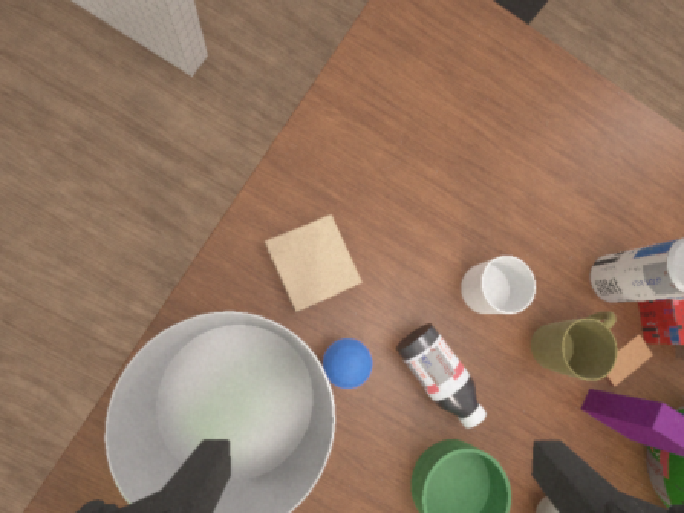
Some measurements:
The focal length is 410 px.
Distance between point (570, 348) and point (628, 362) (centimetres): 8.6
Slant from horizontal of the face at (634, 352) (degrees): 1
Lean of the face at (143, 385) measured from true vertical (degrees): 6
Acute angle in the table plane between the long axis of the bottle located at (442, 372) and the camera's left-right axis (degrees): 53
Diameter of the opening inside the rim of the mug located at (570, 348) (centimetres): 6.8
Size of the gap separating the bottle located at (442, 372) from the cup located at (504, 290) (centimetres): 6.2
